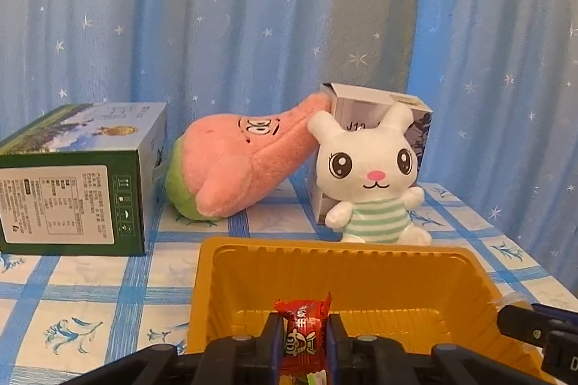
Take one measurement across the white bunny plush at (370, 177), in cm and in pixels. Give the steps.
True size ≈ 12.0 cm
Edge pixels: (318, 186), (416, 171)
Apparent size = √((416 - 318)² + (186 - 171)²) = 99 px
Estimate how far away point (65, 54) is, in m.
0.580
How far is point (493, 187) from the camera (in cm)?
75.6
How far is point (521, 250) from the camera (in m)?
0.537
